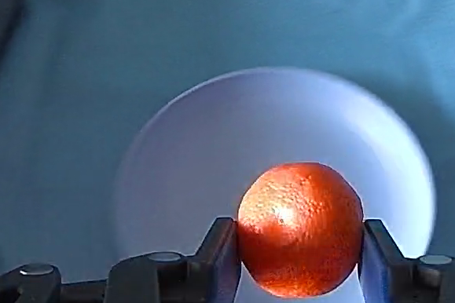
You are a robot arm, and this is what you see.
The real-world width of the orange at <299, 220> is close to 0.03 m.
